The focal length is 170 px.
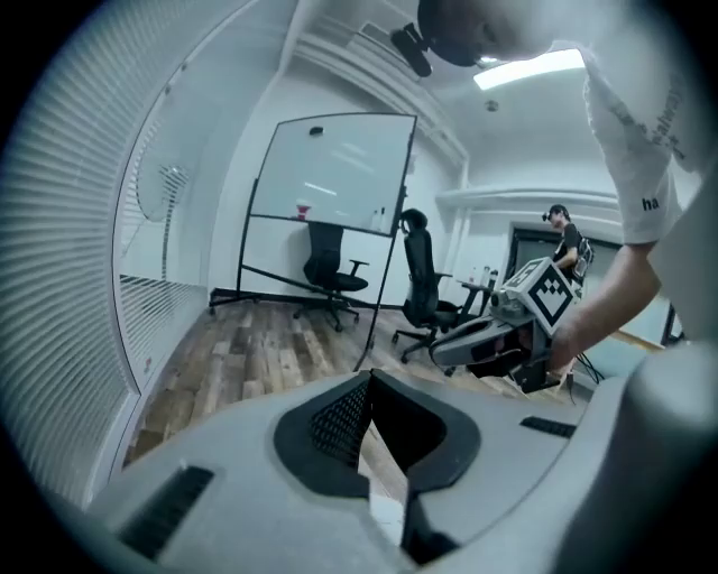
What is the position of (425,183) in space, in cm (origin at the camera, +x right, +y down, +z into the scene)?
(93.8, -159.8, 230.9)

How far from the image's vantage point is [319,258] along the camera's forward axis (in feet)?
4.690

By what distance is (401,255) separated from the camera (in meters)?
2.327

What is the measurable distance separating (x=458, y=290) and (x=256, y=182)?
2898mm

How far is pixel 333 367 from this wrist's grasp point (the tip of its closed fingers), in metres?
0.954

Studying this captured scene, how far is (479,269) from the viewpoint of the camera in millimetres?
2322

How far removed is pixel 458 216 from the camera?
8.145 feet

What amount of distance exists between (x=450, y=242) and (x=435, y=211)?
0.578 metres

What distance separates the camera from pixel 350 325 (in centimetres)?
160.1

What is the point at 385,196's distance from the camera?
3.026ft

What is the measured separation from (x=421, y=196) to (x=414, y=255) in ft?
5.694

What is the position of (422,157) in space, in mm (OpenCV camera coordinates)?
(877, -1980, 2161)

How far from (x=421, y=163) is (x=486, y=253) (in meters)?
1.707

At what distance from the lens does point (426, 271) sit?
3.468 ft

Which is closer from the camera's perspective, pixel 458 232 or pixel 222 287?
pixel 222 287

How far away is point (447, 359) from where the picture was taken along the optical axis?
0.601 feet

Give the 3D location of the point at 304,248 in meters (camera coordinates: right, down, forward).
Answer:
(-0.642, -0.403, 1.716)

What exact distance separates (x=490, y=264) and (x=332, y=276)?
229.1cm

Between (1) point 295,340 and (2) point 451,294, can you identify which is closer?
(1) point 295,340

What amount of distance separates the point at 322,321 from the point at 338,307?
317 millimetres

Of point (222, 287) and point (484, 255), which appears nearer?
point (222, 287)

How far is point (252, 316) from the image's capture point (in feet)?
4.105

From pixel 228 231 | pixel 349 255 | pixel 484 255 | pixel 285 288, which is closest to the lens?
pixel 228 231

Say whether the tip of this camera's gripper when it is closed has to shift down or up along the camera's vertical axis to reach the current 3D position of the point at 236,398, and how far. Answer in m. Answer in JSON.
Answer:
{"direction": "down", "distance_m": 0.408}

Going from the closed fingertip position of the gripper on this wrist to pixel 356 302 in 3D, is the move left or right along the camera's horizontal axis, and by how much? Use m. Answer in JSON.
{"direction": "left", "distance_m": 0.066}

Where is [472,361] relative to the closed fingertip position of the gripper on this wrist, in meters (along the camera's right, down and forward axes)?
(0.117, 0.034, 0.058)

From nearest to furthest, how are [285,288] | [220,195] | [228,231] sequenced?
[220,195] → [228,231] → [285,288]
